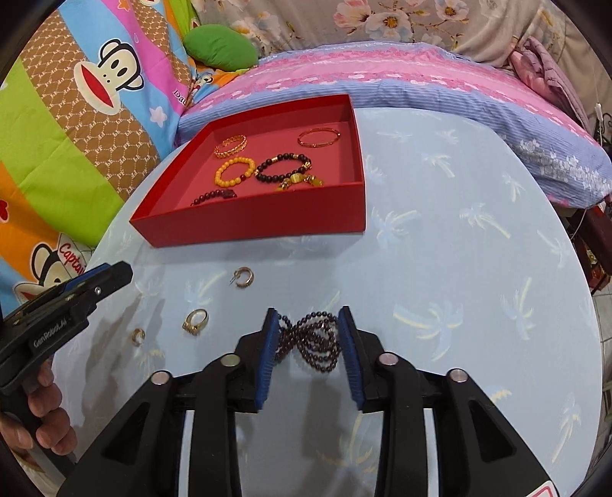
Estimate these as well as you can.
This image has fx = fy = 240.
Query: What's the z-distance of the round table near 459,268 from the camera, in mm? No need to be exact. Leave out the unit.
Result: 154
Query: Quick one: the spot at pixel 111,172 or the spot at pixel 284,281, which is farther out from the camera?
Result: spot at pixel 111,172
Query: Which is at a greater distance from the camera, the spot at pixel 230,398 or the spot at pixel 214,325?
Result: spot at pixel 214,325
Query: Find the depth of the red tray near 249,226. Use mm. No need to be exact. Leave out the unit.
Result: 196
